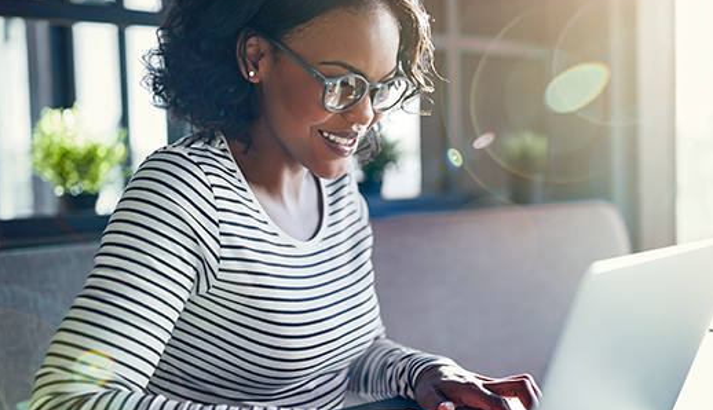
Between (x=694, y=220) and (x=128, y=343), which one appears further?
(x=694, y=220)

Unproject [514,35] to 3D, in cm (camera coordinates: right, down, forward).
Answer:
(67, -73, 286)

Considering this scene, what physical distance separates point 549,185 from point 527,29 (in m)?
0.68

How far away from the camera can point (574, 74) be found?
2.92m

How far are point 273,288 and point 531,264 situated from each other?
1255mm

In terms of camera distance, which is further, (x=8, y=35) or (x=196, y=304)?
(x=8, y=35)

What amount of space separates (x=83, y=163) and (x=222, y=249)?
102 centimetres

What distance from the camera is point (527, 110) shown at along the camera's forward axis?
288 centimetres

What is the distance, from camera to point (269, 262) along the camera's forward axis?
1.01m

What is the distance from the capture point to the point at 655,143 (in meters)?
2.95

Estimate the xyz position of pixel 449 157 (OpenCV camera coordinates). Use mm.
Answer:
(384, -196, 2745)

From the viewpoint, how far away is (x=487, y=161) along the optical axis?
283cm

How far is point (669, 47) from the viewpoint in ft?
9.55

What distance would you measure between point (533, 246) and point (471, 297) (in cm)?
31

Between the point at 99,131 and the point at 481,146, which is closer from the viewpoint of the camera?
the point at 99,131

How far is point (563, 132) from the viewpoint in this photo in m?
2.92

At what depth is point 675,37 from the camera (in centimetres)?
291

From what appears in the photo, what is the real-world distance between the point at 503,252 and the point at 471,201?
29.7 inches

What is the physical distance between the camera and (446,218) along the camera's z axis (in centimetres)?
191

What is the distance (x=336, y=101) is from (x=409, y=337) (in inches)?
34.9

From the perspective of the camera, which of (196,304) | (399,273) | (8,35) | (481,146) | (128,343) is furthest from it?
(8,35)

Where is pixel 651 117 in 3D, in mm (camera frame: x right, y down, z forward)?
(1302, -385, 2938)

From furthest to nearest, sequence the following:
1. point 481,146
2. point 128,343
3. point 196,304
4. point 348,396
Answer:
point 481,146, point 348,396, point 196,304, point 128,343
